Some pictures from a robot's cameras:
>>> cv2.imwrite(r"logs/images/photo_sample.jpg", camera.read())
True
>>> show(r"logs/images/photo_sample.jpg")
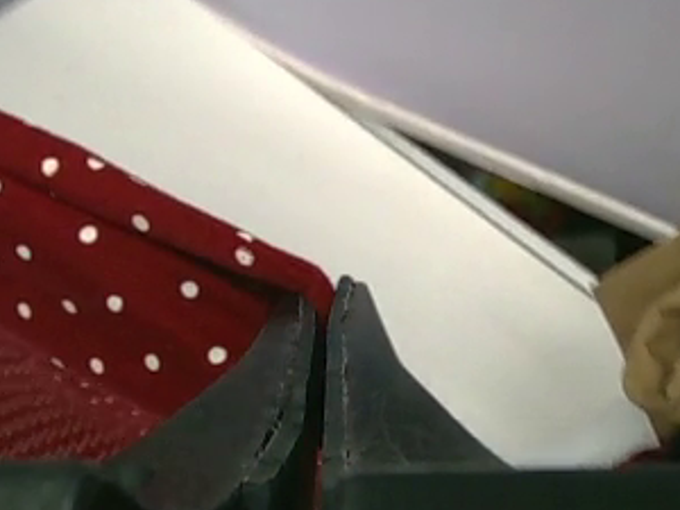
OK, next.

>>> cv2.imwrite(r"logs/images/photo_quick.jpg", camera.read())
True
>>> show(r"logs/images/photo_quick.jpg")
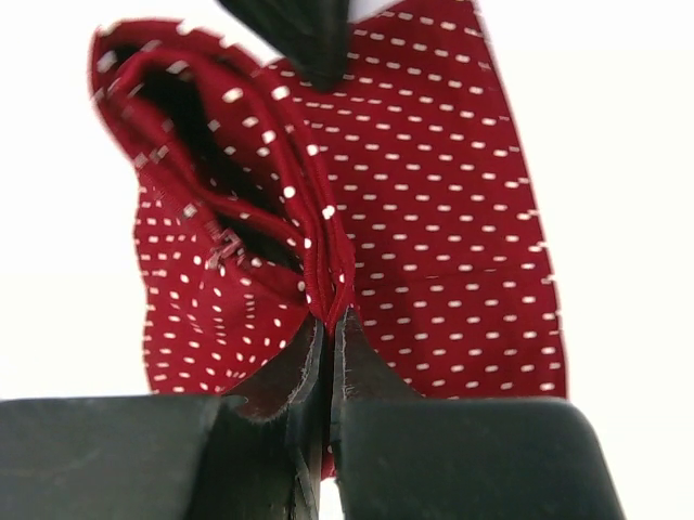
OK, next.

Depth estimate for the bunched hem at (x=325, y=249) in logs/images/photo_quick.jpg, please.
Roughly 143 millimeters

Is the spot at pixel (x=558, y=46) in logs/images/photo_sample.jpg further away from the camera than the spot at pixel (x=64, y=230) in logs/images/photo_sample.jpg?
Yes

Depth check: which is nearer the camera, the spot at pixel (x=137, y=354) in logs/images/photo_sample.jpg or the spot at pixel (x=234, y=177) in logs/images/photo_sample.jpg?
The spot at pixel (x=137, y=354) in logs/images/photo_sample.jpg

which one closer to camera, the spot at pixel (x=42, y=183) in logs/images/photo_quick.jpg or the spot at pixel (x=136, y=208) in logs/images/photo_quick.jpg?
The spot at pixel (x=136, y=208) in logs/images/photo_quick.jpg

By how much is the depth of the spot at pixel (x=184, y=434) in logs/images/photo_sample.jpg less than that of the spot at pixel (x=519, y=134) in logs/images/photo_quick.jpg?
126 millimeters

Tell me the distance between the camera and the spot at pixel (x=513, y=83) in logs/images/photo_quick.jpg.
Roughly 215 millimeters

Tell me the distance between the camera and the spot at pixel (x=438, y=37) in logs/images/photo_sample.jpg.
Roughly 533 millimeters

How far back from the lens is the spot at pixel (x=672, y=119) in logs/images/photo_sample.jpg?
Roughly 446 millimeters

